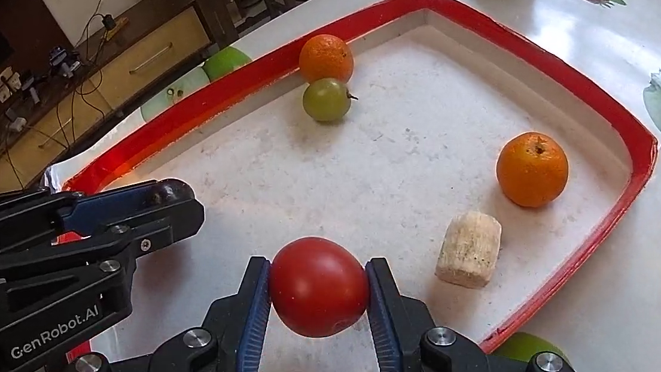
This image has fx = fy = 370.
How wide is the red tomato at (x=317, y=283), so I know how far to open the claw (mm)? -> 30 millimeters
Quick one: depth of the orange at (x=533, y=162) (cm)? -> 14.2 centimeters
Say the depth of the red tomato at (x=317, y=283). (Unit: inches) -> 4.1 inches
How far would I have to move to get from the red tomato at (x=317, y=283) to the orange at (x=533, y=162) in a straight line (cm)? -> 10.9 centimeters
